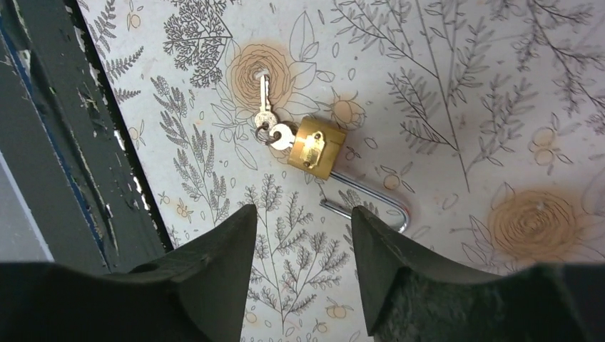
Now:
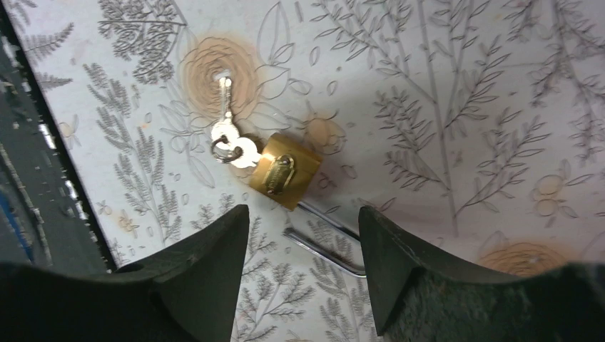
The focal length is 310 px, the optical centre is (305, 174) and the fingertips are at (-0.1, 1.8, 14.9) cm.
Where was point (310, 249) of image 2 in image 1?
[344, 215]
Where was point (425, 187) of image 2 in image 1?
[437, 149]
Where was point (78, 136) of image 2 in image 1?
[143, 137]
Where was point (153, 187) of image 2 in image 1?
[205, 175]
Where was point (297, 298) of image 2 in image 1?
[333, 264]
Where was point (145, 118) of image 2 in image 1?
[199, 116]
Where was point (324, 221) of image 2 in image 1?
[353, 188]
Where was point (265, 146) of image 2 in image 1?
[298, 129]
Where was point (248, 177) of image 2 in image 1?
[286, 157]
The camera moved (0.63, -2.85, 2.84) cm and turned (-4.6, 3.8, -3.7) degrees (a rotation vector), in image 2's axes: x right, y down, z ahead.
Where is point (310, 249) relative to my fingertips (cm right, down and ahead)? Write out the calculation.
Same point in image 1: (344, 215)
Lens distortion: small
Without the rotation = (344, 215) rotated by (4.6, -3.8, 3.7) degrees = (321, 191)
Parallax in y = 191 − 249 = -58 px
Pixels from centre = 191 − 174 = 17 px
Depth = (focal length × move down − pixels from centre × move ahead) ÷ parallax = (310 × (-2.85) − 17 × 2.84) ÷ (-58) = (-883.5 − 48.28) ÷ (-58) = -931.78 ÷ (-58) = 16.1 cm
Right of the camera = (x − centre x) × depth ÷ focal length = (310 − 305) × 16.1 ÷ 310 = 0.3 cm
Down from the camera = (y − centre y) × depth ÷ focal length = (249 − 174) × 16.1 ÷ 310 = 3.9 cm
From the fingertips = (right, down, depth) − fingertips = (0.3, 3.9, 16.1) − (-0.1, 1.8, 14.9) = (0.4, 2.1, 1.2) cm
Between the fingers? no
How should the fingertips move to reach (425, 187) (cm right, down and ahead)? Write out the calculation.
Same point in image 1: (437, 149)
Lens distortion: small
Without the rotation = (437, 149) rotated by (4.6, -3.8, 3.7) degrees = (416, 133)
Parallax in y = 133 − 187 = -54 px
Pixels from centre = 133 − 174 = -41 px
Depth = (focal length × move down − pixels from centre × move ahead) ÷ parallax = (310 × (-2.85) − (-41) × 2.84) ÷ (-54) = (-883.5 − (-116.44)) ÷ (-54) = -767.06 ÷ (-54) = 14.2 cm
Right of the camera = (x − centre x) × depth ÷ focal length = (425 − 305) × 14.2 ÷ 310 = 5.5 cm
Down from the camera = (y − centre y) × depth ÷ focal length = (187 − 174) × 14.2 ÷ 310 = 0.6 cm
From the fingertips = (right, down, depth) − fingertips = (5.5, 0.6, 14.2) − (-0.1, 1.8, 14.9) = (5.6, -1.2, -0.7) cm
Between the fingers? no
